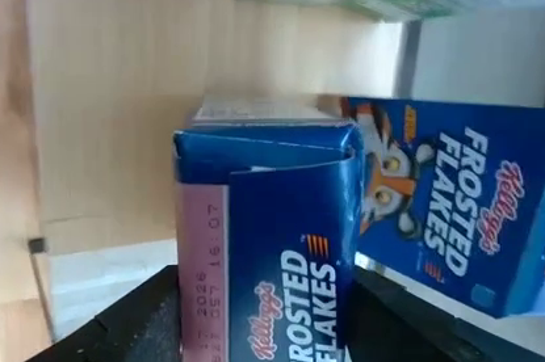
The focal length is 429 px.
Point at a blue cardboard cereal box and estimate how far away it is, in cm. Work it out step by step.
Position in the image: (265, 265)
Opposite edges: (179, 265), (354, 259)
Size in the image = √((354 − 179)² + (265 − 259)²) = 175 px
True size ≈ 3.7 cm
Depth = focal length × true size ÷ size in the image = 429 × 3.7 ÷ 175 = 9.1 cm
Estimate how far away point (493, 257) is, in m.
0.15
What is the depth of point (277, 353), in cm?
9.4
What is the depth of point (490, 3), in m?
0.17
